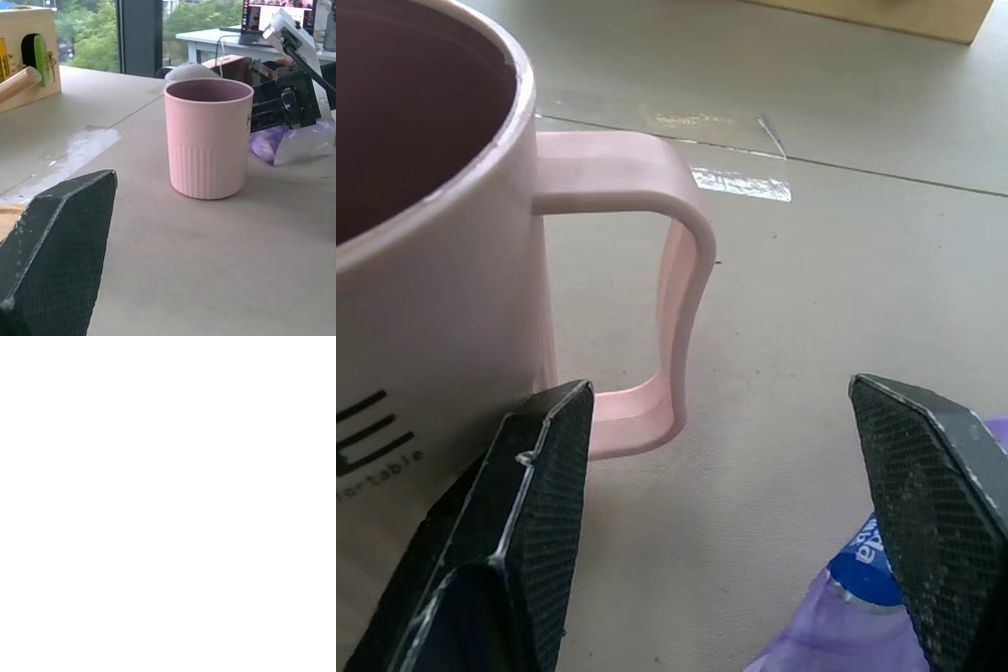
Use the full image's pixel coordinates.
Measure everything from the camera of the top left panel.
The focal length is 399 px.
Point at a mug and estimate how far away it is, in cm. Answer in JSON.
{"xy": [208, 138], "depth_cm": 33.4}
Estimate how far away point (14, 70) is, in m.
0.526
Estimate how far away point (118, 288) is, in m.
0.250
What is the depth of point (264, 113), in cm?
38.6
